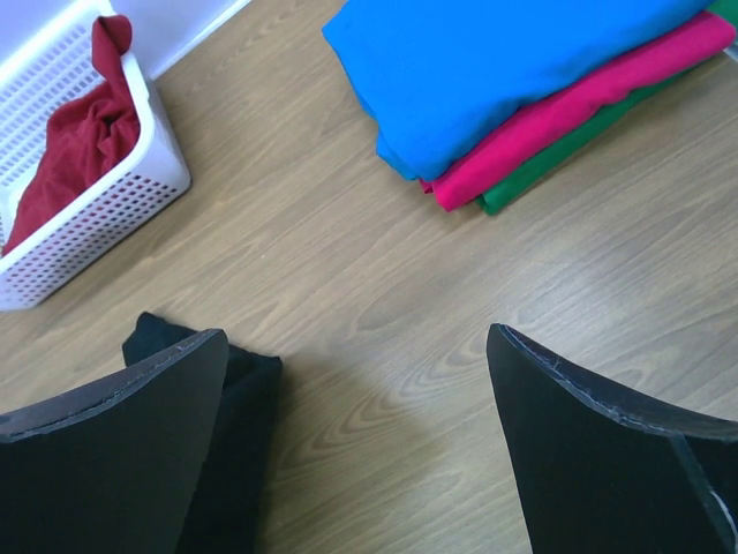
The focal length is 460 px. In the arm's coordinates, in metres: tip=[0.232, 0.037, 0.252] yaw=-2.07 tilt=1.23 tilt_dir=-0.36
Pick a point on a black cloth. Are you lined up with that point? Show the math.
Black cloth: at (224, 508)
Going straight down, the gripper lands at: (476, 393)
Error right in the picture ≈ -0.218 m
Error up in the picture ≈ -0.089 m
Picture right, in the arm's axes = (cos(yaw), sin(yaw)) = (cos(-2.07), sin(-2.07)) = (-0.479, -0.878)
Picture up, in the arm's axes = (-sin(yaw), cos(yaw)) = (0.878, -0.479)
Move = error right * picture right + error up * picture up = -0.218 * (-0.479, -0.878) + (-0.089) * (0.878, -0.479) = (0.026, 0.234) m
New position = tip + move = (0.232, 0.037) + (0.026, 0.234) = (0.258, 0.271) m
Distance to move = sqrt(0.026^2 + 0.234^2) = 0.235 m
Lined up (within 0.02 m)? 0.235 >= 0.02, so no
